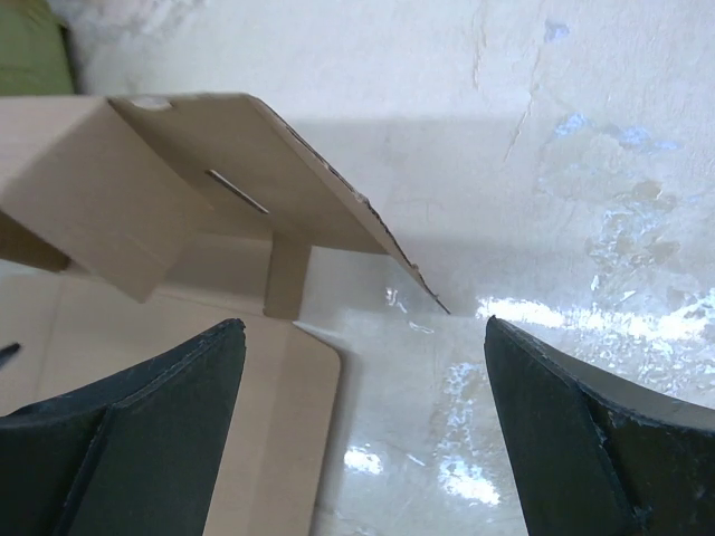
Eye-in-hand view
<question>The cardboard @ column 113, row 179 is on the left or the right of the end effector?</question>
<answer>left</answer>
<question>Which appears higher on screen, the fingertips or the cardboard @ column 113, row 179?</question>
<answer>The cardboard @ column 113, row 179.</answer>
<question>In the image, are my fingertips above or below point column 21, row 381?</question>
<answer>Above.</answer>
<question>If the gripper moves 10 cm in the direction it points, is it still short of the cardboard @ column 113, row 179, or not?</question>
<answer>No.</answer>
